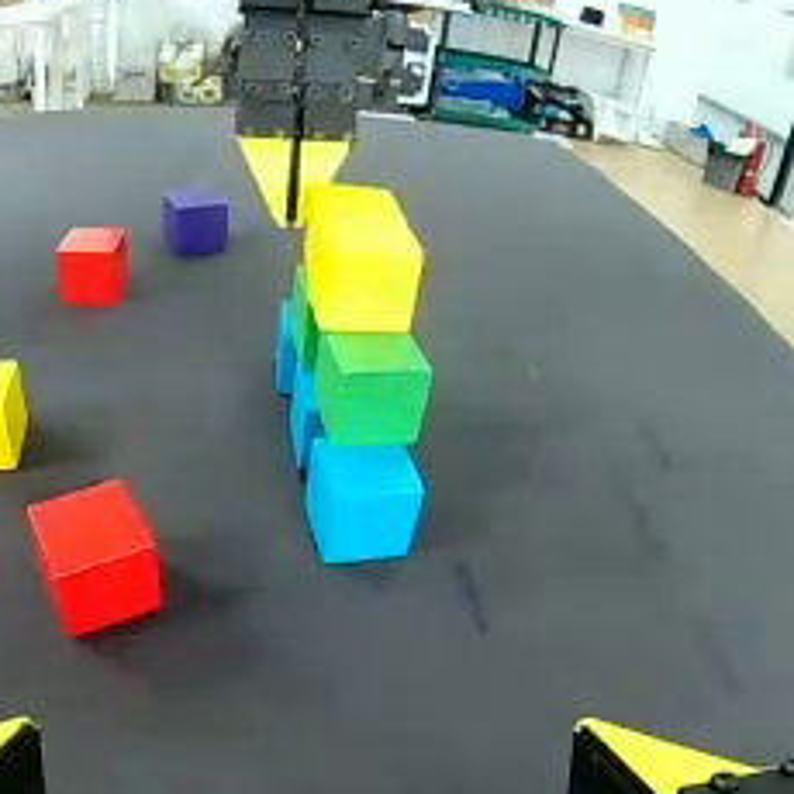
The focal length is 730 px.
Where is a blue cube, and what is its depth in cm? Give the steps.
Pixel: (360, 498)
Endpoints: (355, 561), (371, 448)
Size in the image = sqrt((371 - 355)**2 + (561 - 448)**2) = 114 px
True size ~ 3.7 cm
Depth = focal length * true size / size in the image = 730 * 3.7 / 114 = 23.7 cm
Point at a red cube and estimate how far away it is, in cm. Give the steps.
Pixel: (91, 533)
Endpoints: (76, 491), (120, 622)
Size in the image = sqrt((120 - 76)**2 + (622 - 491)**2) = 138 px
True size ~ 4.0 cm
Depth = focal length * true size / size in the image = 730 * 4.0 / 138 = 21.2 cm
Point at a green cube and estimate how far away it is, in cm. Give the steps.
Pixel: (374, 378)
Endpoints: (372, 336), (372, 443)
Size in the image = 443 - 336 = 107 px
True size ~ 3.4 cm
Depth = focal length * true size / size in the image = 730 * 3.4 / 107 = 23.2 cm
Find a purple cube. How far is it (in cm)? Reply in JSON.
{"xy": [191, 208], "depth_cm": 38.4}
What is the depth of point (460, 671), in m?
0.211
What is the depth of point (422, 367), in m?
0.222
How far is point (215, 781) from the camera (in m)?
0.175
